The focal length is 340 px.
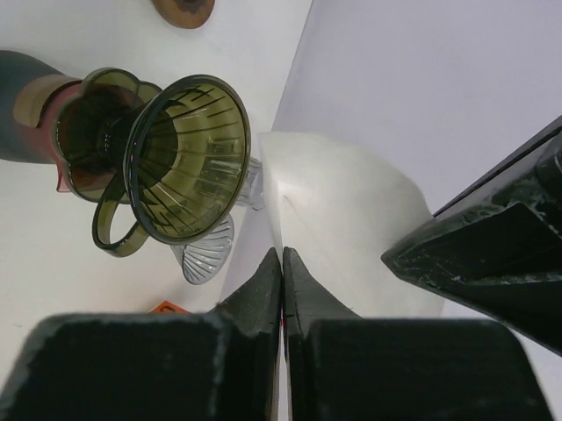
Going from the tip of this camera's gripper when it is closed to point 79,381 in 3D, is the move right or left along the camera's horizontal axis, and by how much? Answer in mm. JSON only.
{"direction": "left", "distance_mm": 17}

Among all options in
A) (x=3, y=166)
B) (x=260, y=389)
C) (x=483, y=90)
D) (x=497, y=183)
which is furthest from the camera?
(x=483, y=90)

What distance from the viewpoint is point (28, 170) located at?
31.9cm

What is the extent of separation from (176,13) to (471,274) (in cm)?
40.8

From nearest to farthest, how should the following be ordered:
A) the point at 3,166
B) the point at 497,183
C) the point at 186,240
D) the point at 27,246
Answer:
the point at 497,183 < the point at 186,240 < the point at 3,166 < the point at 27,246

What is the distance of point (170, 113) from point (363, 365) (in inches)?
9.43

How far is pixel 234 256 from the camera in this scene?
28.39 inches

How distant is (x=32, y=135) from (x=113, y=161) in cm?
6.0

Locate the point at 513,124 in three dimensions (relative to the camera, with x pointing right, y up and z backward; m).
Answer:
(0.363, 0.141, -0.540)

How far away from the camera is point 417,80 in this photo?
1.999 ft

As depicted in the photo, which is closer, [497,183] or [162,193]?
[497,183]

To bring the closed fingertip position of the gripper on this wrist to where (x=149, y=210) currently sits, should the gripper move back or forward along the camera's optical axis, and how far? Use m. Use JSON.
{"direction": "forward", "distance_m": 0.073}

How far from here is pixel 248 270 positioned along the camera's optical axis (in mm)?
711

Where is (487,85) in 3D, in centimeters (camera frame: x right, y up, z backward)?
(33.5, 21.1, -56.1)

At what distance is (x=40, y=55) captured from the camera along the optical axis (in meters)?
0.299

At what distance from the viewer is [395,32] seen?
2.082 ft

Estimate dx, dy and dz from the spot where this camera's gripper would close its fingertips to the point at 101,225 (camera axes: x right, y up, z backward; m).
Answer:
(-0.110, 0.009, -0.057)

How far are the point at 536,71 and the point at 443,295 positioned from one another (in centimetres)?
59.0

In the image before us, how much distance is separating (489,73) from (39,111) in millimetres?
626

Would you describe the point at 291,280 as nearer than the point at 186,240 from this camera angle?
Yes

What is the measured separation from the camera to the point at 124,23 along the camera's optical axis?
35.6 centimetres

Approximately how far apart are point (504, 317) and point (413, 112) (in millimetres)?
566

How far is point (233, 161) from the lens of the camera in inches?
10.02

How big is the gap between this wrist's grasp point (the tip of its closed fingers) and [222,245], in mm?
385

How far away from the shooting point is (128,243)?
0.197 meters

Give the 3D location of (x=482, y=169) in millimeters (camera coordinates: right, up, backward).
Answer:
(319, 70, -551)

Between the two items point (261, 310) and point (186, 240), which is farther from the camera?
point (186, 240)
